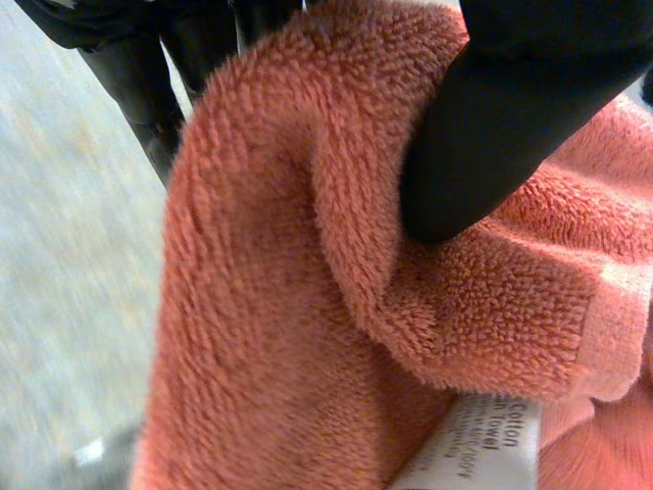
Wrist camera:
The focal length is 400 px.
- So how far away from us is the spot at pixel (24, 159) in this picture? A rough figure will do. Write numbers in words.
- five hundred forty-four millimetres
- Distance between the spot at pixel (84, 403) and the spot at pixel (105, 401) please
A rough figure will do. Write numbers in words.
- twenty-eight millimetres
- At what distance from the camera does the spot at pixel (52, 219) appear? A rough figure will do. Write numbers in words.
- five hundred sixty-one millimetres
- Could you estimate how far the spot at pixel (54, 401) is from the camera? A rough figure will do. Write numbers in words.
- five hundred seventy-eight millimetres
